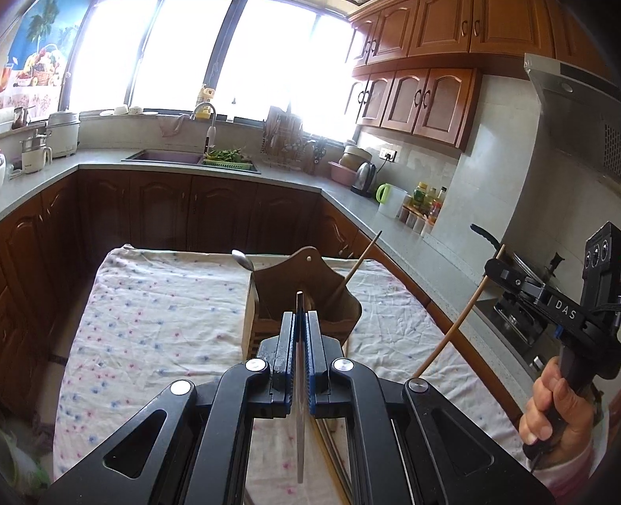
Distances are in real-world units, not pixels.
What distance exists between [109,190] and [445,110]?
1718 mm

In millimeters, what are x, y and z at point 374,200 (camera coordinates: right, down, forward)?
(421, -345, 1545)

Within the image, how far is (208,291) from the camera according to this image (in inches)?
17.52

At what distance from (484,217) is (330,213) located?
746mm

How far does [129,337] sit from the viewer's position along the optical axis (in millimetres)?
286

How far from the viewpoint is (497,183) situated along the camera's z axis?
704mm

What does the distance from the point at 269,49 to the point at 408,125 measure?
1284mm

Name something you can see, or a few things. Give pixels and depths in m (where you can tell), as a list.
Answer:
- metal spoon (244, 260): 0.297 m
- thin flat metal utensil (299, 423)

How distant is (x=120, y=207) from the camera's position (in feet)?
3.279

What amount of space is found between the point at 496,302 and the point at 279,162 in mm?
1502

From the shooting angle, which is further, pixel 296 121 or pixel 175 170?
pixel 296 121

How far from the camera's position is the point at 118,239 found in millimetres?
1070

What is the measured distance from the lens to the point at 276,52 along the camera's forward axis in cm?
142.9

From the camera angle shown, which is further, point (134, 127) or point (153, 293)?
point (134, 127)

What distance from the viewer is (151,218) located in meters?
1.106

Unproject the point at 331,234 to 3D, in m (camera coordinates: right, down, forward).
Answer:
(0.106, -0.089, 1.218)

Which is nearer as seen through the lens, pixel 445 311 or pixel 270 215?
pixel 445 311

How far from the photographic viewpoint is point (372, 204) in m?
1.414
